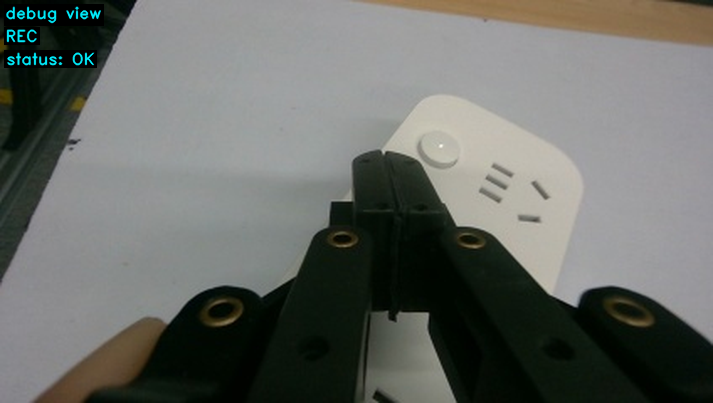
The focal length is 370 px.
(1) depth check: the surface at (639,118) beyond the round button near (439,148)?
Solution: Yes
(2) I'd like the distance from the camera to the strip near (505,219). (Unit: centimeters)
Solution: The strip near (505,219) sits about 12.2 cm away.
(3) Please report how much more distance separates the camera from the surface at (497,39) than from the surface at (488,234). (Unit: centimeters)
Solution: The surface at (497,39) is farther by 15.3 cm.
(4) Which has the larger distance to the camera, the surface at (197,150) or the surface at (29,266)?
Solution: The surface at (197,150) lies farther out.
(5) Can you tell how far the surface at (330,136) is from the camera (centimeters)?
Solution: Close to 16.8 cm.
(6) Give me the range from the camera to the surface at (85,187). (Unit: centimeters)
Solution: Depth: 13.6 cm.
